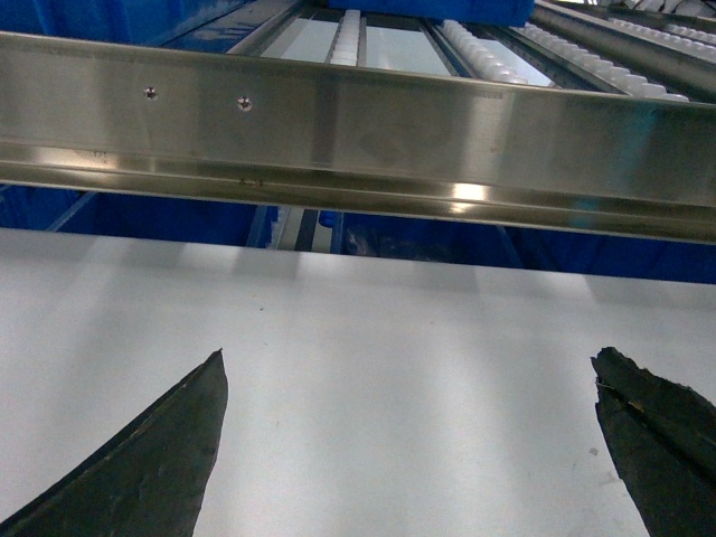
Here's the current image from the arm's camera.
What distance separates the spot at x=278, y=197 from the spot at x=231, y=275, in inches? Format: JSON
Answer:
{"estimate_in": 3.7}
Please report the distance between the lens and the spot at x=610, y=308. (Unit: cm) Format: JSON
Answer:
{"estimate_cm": 40.0}
